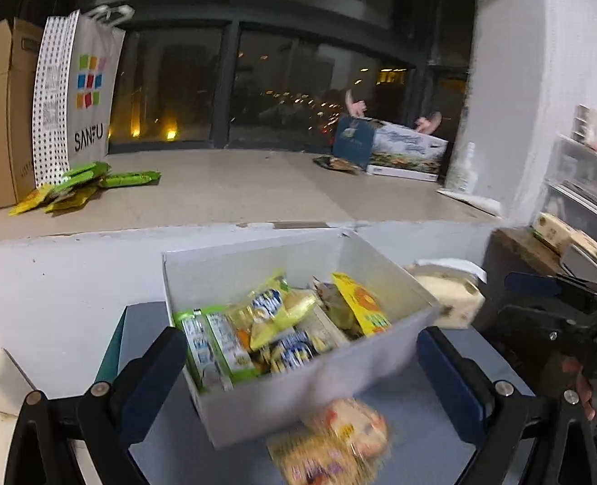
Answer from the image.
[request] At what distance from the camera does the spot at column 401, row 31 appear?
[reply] Approx. 0.801 m
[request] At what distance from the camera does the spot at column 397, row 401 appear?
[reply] Approx. 0.296 m
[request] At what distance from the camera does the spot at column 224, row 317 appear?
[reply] Approx. 0.335 m
